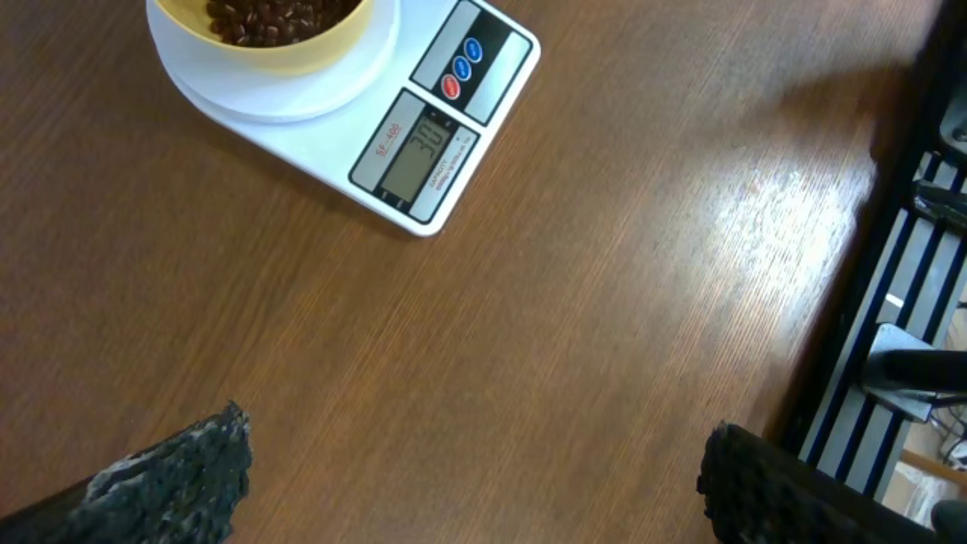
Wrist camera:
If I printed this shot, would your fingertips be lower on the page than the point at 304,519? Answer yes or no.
No.
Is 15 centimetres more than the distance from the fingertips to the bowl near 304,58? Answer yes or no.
No
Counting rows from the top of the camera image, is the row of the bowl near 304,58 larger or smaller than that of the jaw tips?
The row number is smaller for the bowl near 304,58.
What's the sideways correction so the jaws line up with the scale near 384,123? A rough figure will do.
6 centimetres to the left, approximately.
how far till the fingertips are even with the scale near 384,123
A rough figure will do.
23 centimetres or so.
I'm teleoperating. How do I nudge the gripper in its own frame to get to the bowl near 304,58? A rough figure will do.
Go 9 centimetres to the left, 6 centimetres up and 20 centimetres forward.
